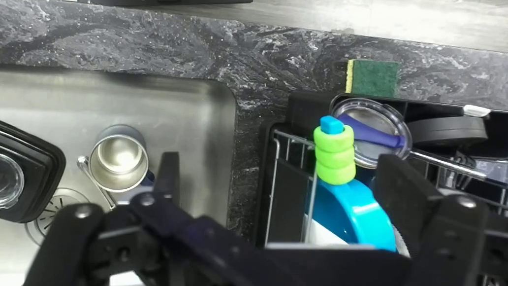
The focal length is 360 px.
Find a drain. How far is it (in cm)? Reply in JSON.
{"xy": [67, 197], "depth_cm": 63.4}
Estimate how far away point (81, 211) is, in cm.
10.5
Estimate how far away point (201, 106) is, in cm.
66.0
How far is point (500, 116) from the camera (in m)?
0.48
